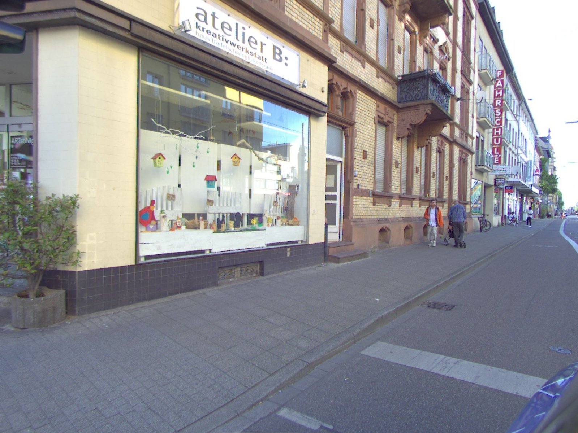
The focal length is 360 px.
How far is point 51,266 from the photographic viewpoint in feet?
13.1

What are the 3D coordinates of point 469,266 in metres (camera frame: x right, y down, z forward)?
(4.58, 1.22, 9.55)

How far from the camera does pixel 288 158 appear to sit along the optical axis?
26.4ft

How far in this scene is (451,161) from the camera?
1812 cm

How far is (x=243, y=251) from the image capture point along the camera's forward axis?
6.14 m

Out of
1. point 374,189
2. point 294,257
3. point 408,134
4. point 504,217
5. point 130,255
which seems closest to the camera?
point 130,255

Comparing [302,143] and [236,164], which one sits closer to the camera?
[236,164]

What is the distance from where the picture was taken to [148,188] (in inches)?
206

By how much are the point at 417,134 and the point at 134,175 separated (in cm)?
1150

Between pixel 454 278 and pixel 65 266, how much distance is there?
24.9ft

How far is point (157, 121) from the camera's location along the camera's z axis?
498cm

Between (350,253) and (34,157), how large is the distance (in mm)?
6764

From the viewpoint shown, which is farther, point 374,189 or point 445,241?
point 445,241

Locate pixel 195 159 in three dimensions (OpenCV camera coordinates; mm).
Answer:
(-1637, -959, 6147)

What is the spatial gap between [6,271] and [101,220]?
3.55ft

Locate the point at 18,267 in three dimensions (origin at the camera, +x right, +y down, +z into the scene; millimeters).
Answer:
(-2728, 498, 3432)

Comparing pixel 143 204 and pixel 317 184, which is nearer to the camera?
pixel 143 204

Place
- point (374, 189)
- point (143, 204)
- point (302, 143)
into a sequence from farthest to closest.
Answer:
1. point (374, 189)
2. point (302, 143)
3. point (143, 204)

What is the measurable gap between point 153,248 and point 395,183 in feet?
30.5

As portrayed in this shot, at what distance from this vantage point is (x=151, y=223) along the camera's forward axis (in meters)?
5.03

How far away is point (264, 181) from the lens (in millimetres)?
7607

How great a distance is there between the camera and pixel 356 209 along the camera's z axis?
1003 centimetres

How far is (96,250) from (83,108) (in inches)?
63.1
